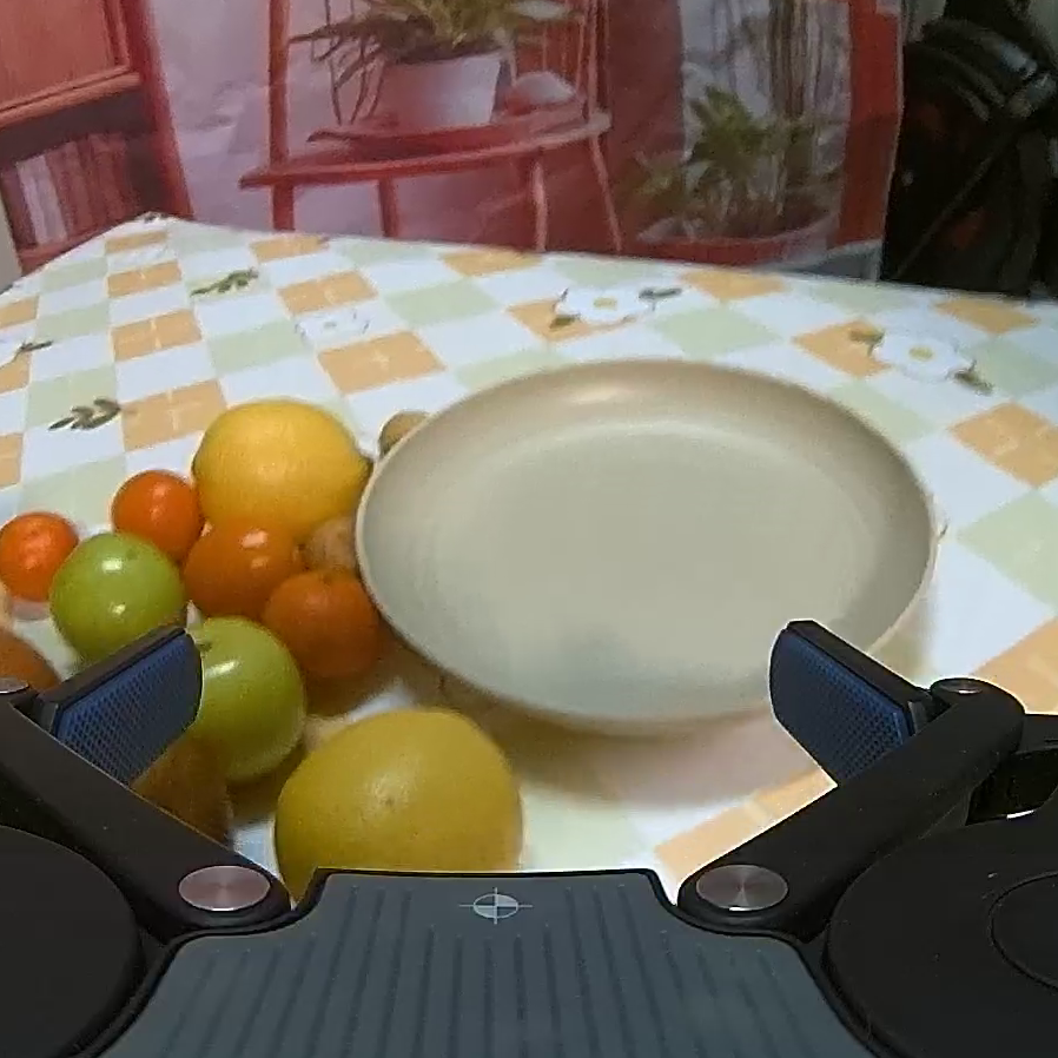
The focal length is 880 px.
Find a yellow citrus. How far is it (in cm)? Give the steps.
Position in the image: (279, 464)
Edge pixels: (196, 453), (364, 484)
Span in the image = sqrt((364 - 196)^2 + (484 - 453)^2) = 171 px
True span: about 6.2 cm
Distance = focal length * true span / span in the image = 880 * 6.2 / 171 = 31.9 cm
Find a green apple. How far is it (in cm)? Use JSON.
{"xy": [246, 699], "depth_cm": 21.7}
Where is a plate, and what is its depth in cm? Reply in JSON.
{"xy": [600, 544], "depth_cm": 30.5}
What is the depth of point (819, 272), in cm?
127.4
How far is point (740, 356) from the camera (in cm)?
42.5
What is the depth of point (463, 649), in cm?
25.9
